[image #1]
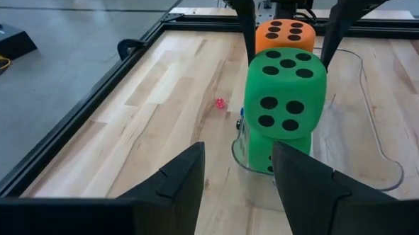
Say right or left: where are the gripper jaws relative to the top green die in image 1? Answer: left
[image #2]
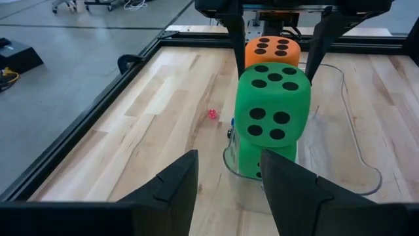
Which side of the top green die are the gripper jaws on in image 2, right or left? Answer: left
